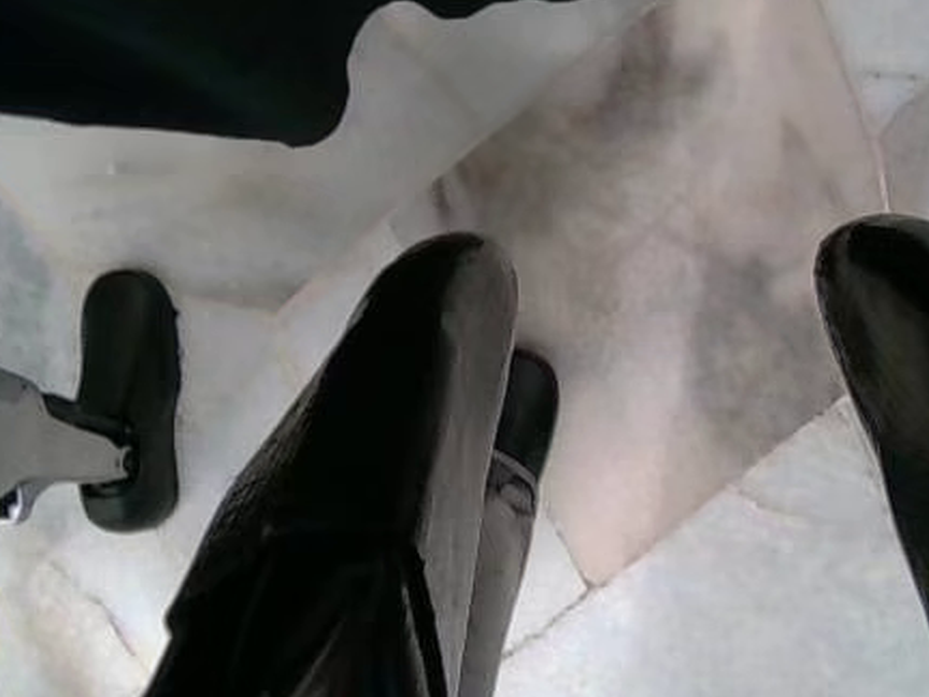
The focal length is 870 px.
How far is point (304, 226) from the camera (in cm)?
64.8
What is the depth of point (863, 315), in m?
0.091
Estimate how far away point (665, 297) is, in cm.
64.3
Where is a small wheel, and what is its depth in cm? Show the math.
Pixel: (130, 379)
Edge pixels: (129, 272), (129, 530)
Apparent span = 530 - 272 = 258 px
True span ≈ 18.6 cm
Distance = focal length · true span / apparent span = 870 · 18.6 / 258 = 62.7 cm
